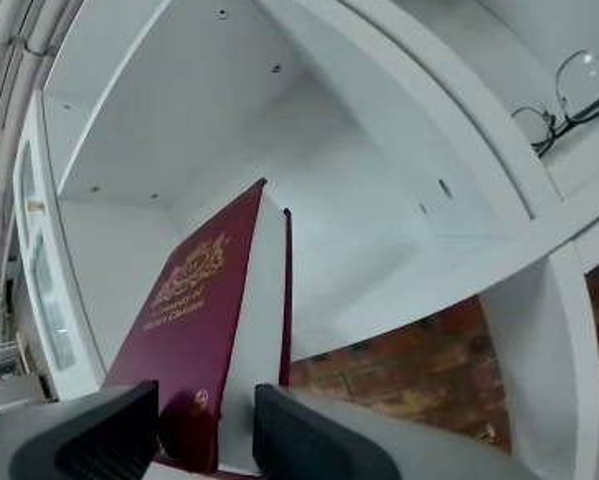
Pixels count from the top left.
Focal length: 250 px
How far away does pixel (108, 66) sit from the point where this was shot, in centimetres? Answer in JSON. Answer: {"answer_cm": 39}
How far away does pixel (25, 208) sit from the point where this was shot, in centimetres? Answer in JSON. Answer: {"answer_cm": 35}
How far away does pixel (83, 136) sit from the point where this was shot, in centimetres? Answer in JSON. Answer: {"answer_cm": 23}
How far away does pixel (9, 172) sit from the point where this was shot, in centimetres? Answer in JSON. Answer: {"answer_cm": 74}
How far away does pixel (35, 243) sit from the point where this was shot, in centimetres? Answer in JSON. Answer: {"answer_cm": 29}
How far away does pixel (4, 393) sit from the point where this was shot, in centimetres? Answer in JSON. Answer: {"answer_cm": 82}
